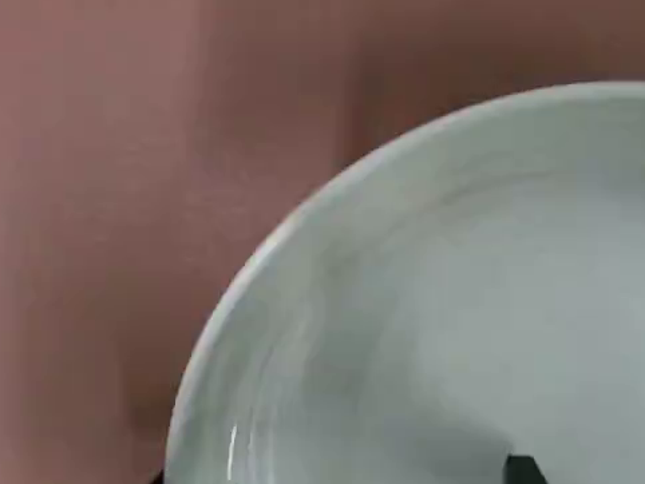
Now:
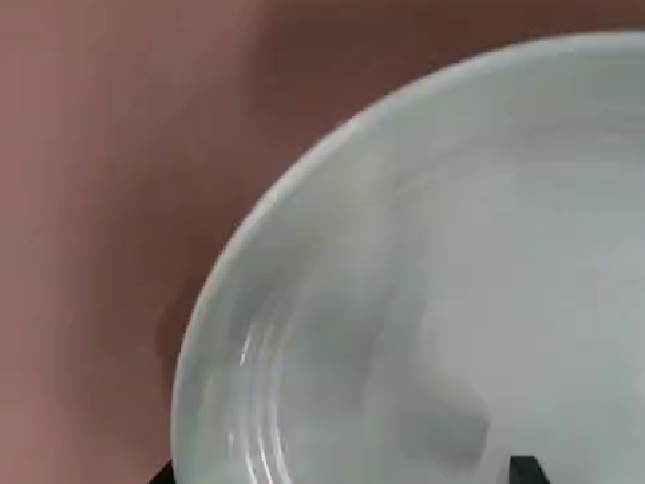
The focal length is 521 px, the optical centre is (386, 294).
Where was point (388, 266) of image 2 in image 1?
out of view
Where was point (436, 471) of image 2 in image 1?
out of view
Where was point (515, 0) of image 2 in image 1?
out of view
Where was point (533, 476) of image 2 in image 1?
on the gripper
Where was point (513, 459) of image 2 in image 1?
on the gripper
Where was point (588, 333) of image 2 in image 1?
out of view
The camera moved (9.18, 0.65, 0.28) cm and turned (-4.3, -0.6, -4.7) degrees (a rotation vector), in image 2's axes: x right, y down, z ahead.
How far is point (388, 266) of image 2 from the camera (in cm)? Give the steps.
Same point in image 1: out of view, so can't triangulate
Estimated depth ≈ 13.7 cm
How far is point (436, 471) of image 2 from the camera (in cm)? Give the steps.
Same point in image 1: out of view, so can't triangulate
Estimated depth ≈ 15.3 cm
